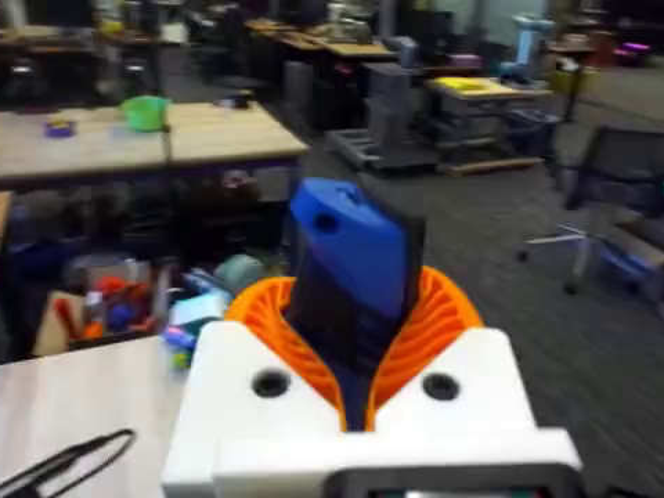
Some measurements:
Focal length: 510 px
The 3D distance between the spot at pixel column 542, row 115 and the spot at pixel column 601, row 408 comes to 3.35 m.
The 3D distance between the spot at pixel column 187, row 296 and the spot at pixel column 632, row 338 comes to 2.37 m.
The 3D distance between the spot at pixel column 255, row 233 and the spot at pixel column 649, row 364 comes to 2.05 m.
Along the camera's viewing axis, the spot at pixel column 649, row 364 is 2.45 m out.
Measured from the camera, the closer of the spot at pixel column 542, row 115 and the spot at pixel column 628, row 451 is the spot at pixel column 628, row 451.
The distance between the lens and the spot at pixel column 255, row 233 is 2.60 m.
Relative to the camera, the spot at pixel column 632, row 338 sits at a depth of 2.62 m.
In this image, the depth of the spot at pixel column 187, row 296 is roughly 1.29 m.
